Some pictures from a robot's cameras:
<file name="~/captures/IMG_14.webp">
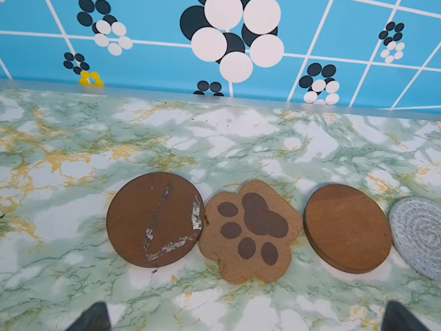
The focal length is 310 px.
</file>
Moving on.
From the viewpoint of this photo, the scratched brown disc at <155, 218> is 14 in away.
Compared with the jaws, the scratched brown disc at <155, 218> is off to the left.
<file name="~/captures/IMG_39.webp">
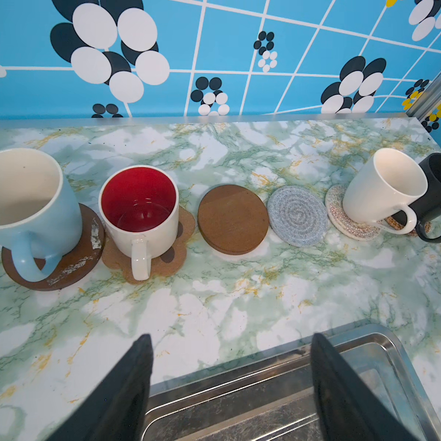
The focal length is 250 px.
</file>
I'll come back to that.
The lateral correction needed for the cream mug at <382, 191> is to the right.
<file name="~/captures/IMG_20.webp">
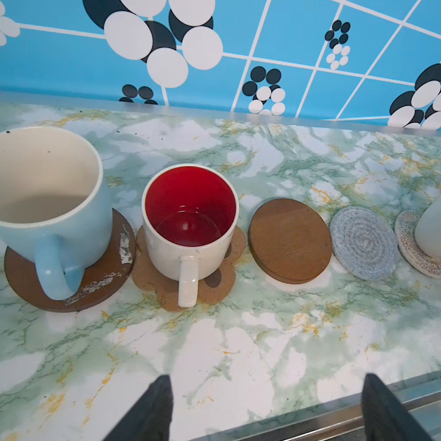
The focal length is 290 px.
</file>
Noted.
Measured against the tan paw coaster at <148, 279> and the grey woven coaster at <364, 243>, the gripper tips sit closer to the tan paw coaster.
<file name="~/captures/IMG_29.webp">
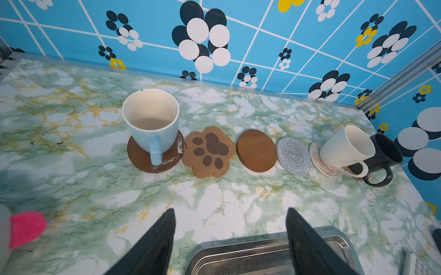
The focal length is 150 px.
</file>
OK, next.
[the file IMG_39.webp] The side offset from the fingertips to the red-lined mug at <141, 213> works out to 5 in to the left.
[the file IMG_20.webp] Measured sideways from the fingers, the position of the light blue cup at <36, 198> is 8 in to the left.
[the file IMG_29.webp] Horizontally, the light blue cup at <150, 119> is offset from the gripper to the left.
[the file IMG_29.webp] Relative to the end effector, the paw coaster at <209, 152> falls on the left.
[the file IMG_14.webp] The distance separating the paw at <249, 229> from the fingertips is 11 in.
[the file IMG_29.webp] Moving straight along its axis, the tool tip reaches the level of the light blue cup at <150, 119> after 9 in.
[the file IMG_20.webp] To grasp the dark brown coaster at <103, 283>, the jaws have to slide left.
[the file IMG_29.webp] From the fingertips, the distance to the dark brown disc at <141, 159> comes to 11 in.
